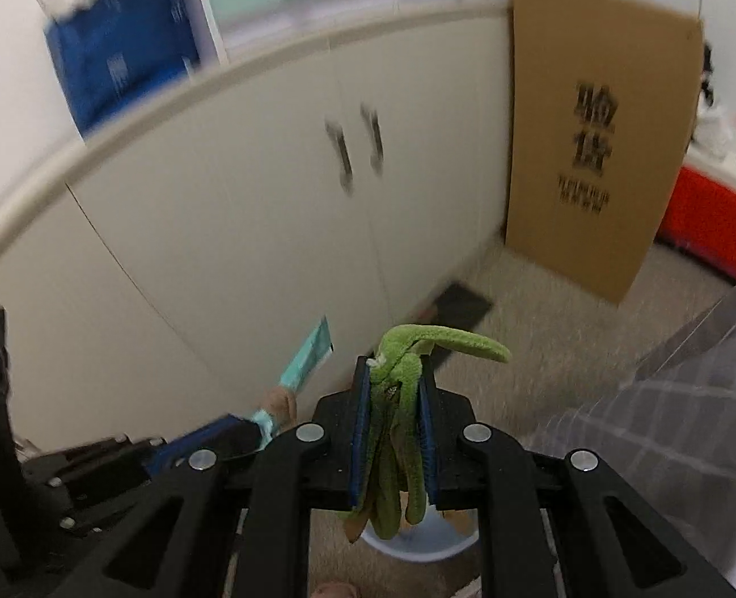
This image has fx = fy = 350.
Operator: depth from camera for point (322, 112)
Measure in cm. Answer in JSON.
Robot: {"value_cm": 43.9}
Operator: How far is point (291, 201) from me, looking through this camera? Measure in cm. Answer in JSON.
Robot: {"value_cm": 48.7}
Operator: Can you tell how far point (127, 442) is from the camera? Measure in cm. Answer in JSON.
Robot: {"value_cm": 13.9}
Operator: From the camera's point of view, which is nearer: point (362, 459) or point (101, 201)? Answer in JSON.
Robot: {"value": "point (362, 459)"}
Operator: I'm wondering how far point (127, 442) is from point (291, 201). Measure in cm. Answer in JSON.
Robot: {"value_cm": 41.0}
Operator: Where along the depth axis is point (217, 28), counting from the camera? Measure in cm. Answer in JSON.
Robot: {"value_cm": 35.1}
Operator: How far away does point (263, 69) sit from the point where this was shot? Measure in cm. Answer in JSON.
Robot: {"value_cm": 34.7}
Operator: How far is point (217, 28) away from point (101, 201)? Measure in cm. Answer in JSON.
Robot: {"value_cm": 29.1}
